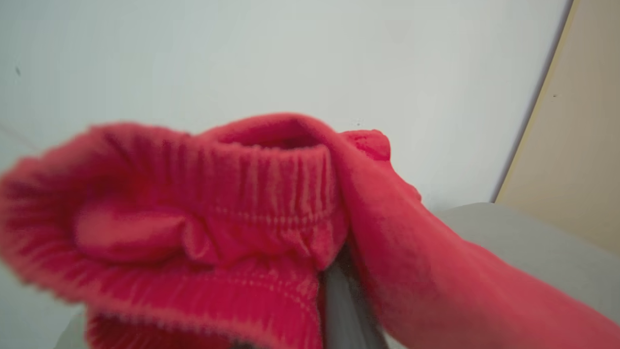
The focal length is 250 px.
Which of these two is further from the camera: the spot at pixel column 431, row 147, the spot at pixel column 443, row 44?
The spot at pixel column 431, row 147
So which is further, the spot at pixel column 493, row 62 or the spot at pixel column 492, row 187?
The spot at pixel column 492, row 187
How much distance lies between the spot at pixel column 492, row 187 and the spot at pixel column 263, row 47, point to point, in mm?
Roughly 967 millimeters
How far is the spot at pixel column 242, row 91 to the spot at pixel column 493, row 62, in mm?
Roughly 687 millimeters
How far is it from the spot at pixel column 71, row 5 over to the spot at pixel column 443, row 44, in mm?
Roughly 672 millimeters
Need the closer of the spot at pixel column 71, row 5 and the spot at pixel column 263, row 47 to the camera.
The spot at pixel column 71, row 5
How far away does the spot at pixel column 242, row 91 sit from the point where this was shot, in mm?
Roughly 437 millimeters
